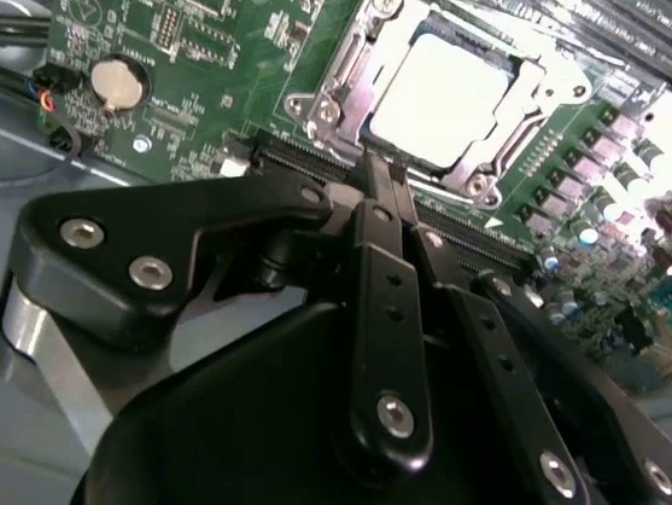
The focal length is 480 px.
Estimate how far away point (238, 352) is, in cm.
7.1
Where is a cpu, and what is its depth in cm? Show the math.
Position in the image: (442, 102)
Edges: (413, 154), (465, 51)
Size in pixels = √((465 − 413)² + (154 − 51)²) = 115 px
Physical size ≈ 4.3 cm
Distance from the camera = focal length × physical size / size in pixels = 480 × 4.3 / 115 = 17.9 cm
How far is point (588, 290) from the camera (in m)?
0.24
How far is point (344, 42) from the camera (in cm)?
17.2
